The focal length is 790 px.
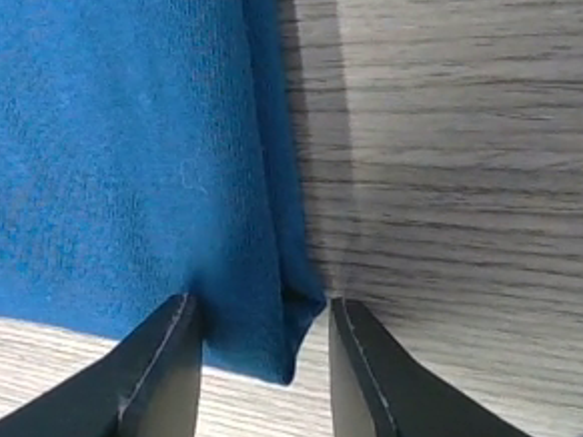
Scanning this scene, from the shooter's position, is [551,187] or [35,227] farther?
[35,227]

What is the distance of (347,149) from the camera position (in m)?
0.138

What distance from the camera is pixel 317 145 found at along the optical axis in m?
0.141

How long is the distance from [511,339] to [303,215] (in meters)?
0.044

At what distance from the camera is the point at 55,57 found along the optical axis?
0.148 m

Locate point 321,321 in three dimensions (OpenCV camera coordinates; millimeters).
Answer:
(6, 21, 157)

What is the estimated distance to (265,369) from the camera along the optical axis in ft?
0.496

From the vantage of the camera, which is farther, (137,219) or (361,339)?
(137,219)

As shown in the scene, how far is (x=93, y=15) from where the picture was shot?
13.9 cm

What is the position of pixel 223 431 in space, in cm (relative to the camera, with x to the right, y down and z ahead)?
(-1.6, 5.1, 18.6)

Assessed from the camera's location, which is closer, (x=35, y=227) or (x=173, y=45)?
(x=173, y=45)

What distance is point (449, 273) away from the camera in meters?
0.139

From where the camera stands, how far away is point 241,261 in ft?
0.468

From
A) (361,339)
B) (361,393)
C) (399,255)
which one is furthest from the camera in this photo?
(399,255)

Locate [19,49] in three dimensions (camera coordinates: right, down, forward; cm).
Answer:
(-5.3, -3.3, 15.2)

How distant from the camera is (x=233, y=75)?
13.1cm

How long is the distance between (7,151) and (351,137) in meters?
0.075

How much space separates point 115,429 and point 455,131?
7.4 cm

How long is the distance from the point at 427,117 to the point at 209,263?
0.048 m

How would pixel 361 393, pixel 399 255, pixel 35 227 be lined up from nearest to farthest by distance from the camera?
pixel 361 393
pixel 399 255
pixel 35 227

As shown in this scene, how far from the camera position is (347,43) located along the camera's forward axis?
13.0 centimetres

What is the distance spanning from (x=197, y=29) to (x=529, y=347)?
0.079 m

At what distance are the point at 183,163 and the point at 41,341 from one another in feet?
0.300
